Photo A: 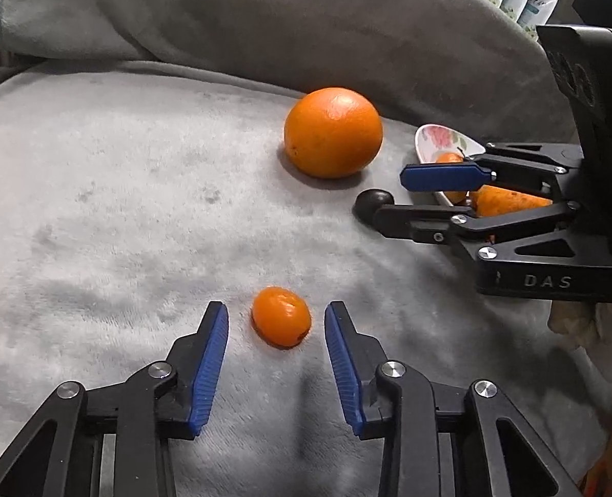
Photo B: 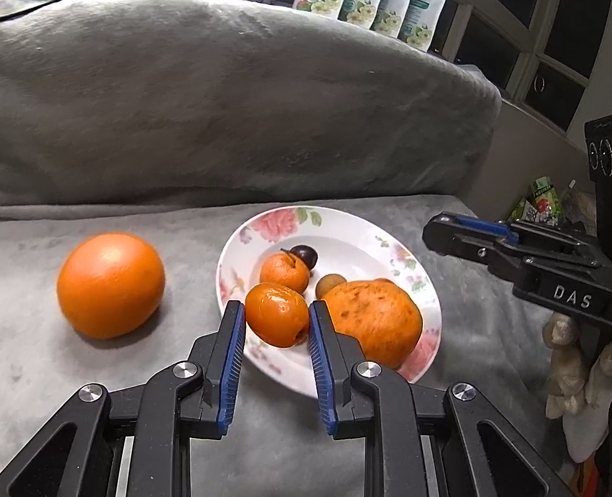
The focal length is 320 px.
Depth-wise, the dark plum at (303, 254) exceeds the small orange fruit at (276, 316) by 14.2 cm.
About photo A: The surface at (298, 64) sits 27.5 cm from the camera.
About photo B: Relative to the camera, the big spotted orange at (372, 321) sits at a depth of 17.2 cm.
